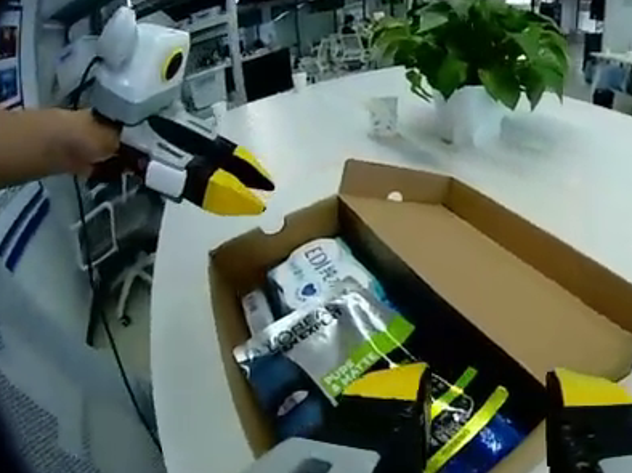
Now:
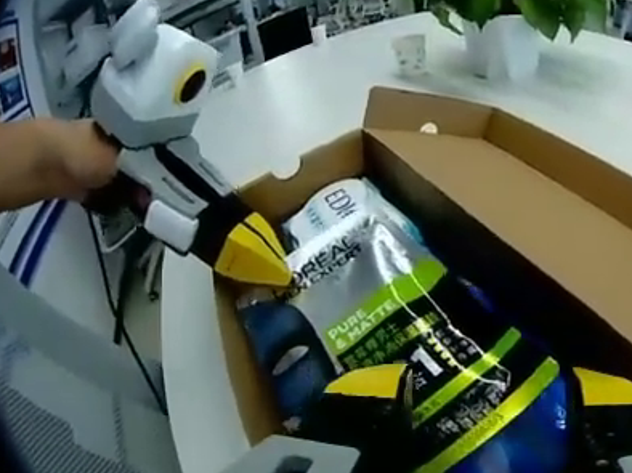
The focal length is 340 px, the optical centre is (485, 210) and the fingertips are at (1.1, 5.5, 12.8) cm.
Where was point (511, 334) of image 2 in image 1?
[469, 371]
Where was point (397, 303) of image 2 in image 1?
[377, 354]
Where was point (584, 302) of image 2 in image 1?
[516, 360]
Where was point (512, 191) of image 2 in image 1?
[460, 257]
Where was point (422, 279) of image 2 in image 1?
[395, 335]
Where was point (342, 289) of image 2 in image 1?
[330, 345]
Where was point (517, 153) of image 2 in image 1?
[471, 220]
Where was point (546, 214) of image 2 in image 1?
[487, 277]
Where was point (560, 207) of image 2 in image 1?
[502, 271]
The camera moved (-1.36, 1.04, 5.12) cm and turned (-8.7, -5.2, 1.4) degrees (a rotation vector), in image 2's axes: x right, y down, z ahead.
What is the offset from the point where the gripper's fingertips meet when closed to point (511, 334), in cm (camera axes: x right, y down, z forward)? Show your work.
Same point in image 1: (469, 371)
Lens distortion: too large to triangulate
Estimated depth ≈ 14.8 cm
Right of the camera ≈ 1.2 cm
Down from the camera ≈ 5.7 cm
From the fingertips = (right, down, depth) - fingertips = (1.2, 5.7, 14.8) - (1.1, 5.5, 12.8) = (0.1, 0.2, 2.0) cm
Between the fingers? no
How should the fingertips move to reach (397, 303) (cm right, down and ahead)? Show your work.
Same point in image 1: (377, 354)
Lens distortion: too large to triangulate
Estimated depth ≈ 16.1 cm
Right of the camera ≈ -4.4 cm
Down from the camera ≈ 4.6 cm
From the fingertips = (right, down, depth) - fingertips = (-4.4, 4.6, 16.1) - (1.1, 5.5, 12.8) = (-5.5, -0.9, 3.3) cm
Between the fingers? no
